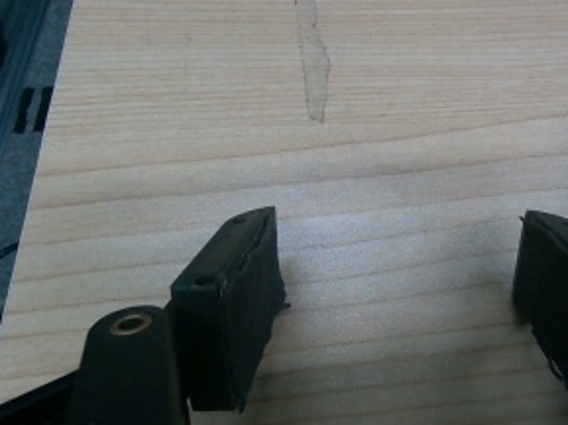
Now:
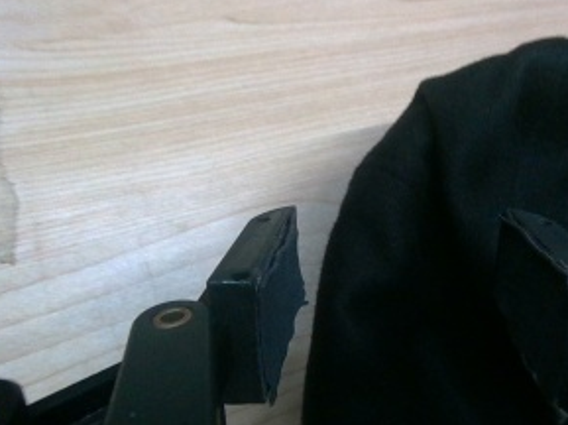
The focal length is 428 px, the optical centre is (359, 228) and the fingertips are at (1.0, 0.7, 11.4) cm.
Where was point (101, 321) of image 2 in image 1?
[408, 198]
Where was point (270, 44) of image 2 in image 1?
out of view
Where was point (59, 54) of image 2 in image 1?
out of view
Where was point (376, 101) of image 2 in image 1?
out of view
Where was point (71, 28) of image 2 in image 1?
out of view
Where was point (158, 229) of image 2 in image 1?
[471, 116]
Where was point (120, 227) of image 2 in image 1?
[431, 106]
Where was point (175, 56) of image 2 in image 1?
out of view
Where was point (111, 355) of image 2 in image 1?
[415, 236]
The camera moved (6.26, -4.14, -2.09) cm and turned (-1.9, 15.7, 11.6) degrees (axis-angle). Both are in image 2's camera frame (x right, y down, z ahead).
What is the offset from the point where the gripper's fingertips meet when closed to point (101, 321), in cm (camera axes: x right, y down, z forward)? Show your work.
Same point in image 1: (408, 198)
Lens distortion: small
With the camera's turn undone = (408, 198) rotated by (1.9, -15.7, -11.6) degrees = (282, 186)
Shift in x = 282 - 101 = 181 px
Pixels from centre = 282 - 359 = -77 px
Depth = (focal length * move right - pixels from centre * move ahead) / shift = (428 * 6.26 - (-77) * (-2.09)) / 181 = (2679.28 - 160.93) / 181 = 2518.35 / 181 = 13.9 cm
Right of the camera = (x - centre x) * depth / focal length = (101 - 359) * 13.9 / 428 = -8.4 cm
Down from the camera = (y - centre y) * depth / focal length = (321 - 228) * 13.9 / 428 = 3.0 cm
Offset = (right, down, depth) - fingertips = (-8.4, 3.0, 13.9) - (1.0, 0.7, 11.4) = (-9.4, 2.3, 2.5) cm
Between the fingers? no
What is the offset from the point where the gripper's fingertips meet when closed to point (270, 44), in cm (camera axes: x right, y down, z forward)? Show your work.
Same point in image 1: out of view, so can't triangulate
Depth by eye ~ 19.8 cm
Right of the camera = (x - centre x) * depth / focal length = (270 - 359) * 19.8 / 428 = -4.1 cm
Down from the camera = (y - centre y) * depth / focal length = (44 - 228) * 19.8 / 428 = -8.5 cm
Offset = (right, down, depth) - fingertips = (-4.1, -8.5, 19.8) - (1.0, 0.7, 11.4) = (-5.1, -9.2, 8.4) cm
Between the fingers? no
